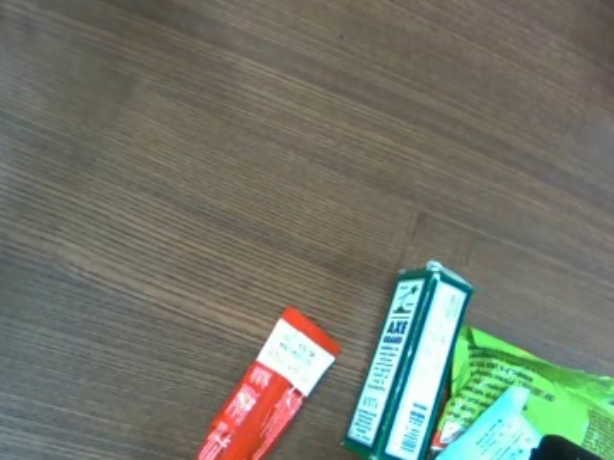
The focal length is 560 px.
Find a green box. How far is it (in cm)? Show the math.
Position in the image: (396, 416)
Edge pixels: (374, 354), (448, 379)
Size in pixels = √((448 - 374)² + (379 - 354)²) = 78 px
Real size ≈ 3.6 cm
Distance = focal length · real size / size in pixels = 560 · 3.6 / 78 = 25.8 cm
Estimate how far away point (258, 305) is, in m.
0.273
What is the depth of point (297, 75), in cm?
29.3
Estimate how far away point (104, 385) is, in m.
0.250
